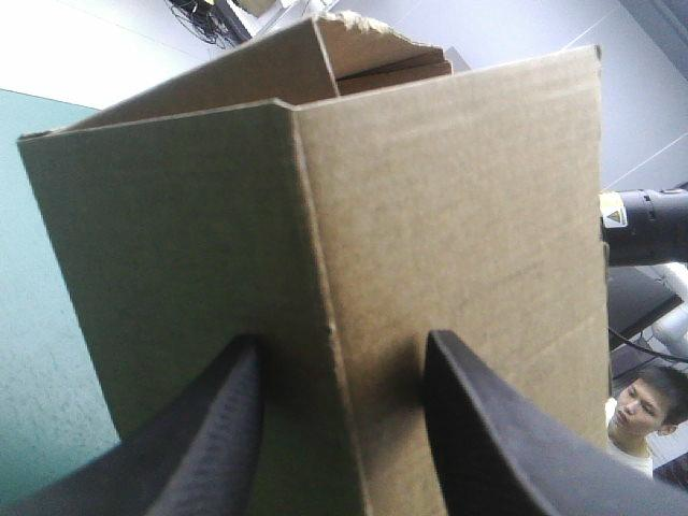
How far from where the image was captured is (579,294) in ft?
0.603

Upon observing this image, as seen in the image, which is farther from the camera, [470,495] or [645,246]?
[645,246]

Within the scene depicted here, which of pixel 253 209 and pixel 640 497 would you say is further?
pixel 253 209

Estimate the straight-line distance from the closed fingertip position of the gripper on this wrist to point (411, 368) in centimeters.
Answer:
1.5

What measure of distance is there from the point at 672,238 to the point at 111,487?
362mm

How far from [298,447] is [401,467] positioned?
0.079ft

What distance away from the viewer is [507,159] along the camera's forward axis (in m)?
0.142

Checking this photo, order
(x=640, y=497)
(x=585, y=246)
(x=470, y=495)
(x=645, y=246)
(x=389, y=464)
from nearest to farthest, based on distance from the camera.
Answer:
(x=640, y=497)
(x=470, y=495)
(x=389, y=464)
(x=585, y=246)
(x=645, y=246)

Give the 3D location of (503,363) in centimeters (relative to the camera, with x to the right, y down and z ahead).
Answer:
(4.7, 3.8, 15.3)

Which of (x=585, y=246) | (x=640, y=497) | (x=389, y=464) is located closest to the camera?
(x=640, y=497)

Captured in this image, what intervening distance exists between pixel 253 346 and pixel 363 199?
3.7 centimetres

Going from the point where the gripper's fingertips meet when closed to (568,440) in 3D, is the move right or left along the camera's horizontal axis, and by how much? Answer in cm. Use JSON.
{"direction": "right", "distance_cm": 3.0}

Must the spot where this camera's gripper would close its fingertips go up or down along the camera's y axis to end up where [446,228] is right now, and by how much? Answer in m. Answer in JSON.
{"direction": "up", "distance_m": 0.032}

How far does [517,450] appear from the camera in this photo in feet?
0.236

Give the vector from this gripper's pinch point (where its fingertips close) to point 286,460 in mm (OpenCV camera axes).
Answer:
(-14, 23, 7)

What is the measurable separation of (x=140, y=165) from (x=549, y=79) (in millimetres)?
112

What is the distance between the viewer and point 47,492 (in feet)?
0.207

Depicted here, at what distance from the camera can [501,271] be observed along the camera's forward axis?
14.7 cm

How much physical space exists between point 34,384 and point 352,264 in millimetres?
362

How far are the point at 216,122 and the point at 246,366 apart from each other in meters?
0.047

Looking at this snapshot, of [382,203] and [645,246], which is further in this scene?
[645,246]

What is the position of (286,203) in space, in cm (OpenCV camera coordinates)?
(-1.0, -0.5, 9.8)

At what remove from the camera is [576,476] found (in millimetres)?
65

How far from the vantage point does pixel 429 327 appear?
12.6 centimetres

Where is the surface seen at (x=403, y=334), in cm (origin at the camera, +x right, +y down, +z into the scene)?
(1.4, 2.3, 12.0)

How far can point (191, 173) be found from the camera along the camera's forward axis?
0.372 ft

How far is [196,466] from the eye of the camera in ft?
0.232
